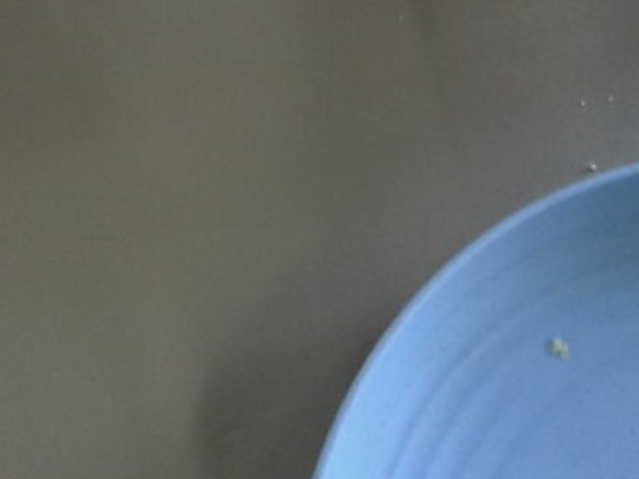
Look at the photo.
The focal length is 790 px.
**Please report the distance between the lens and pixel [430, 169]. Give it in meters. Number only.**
0.224

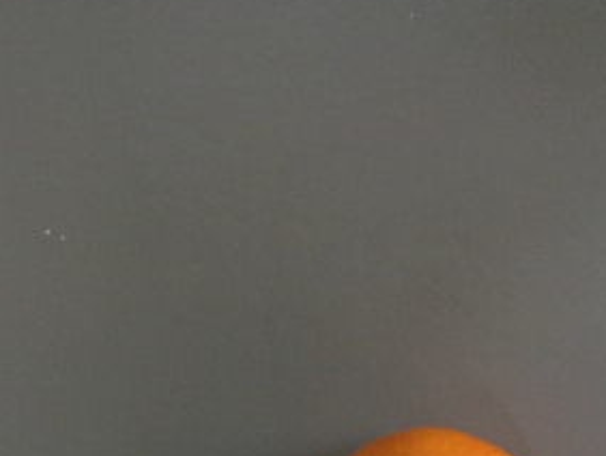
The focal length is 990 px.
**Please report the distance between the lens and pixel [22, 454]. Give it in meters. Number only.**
0.306

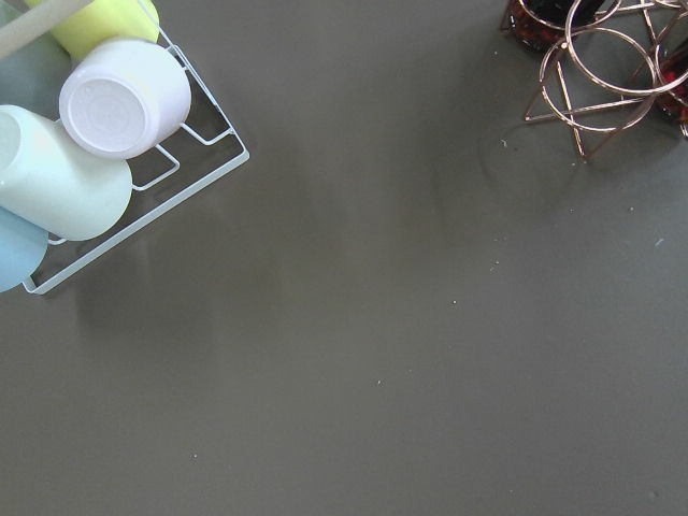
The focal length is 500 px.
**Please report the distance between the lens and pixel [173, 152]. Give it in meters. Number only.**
0.459

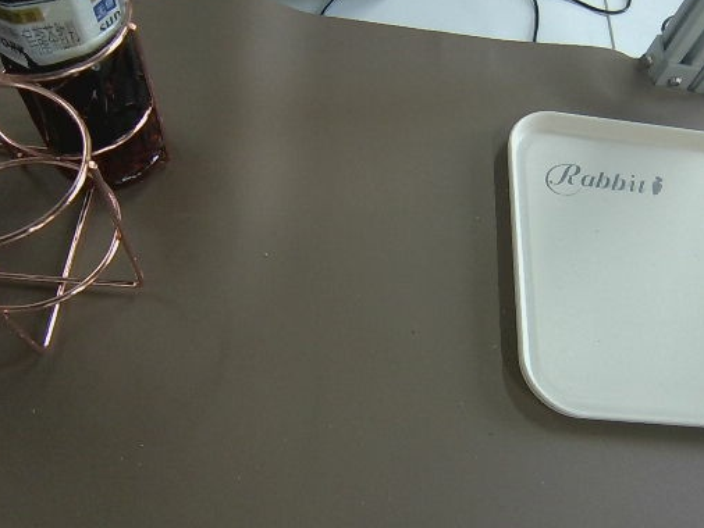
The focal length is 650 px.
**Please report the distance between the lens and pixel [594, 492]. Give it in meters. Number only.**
0.345

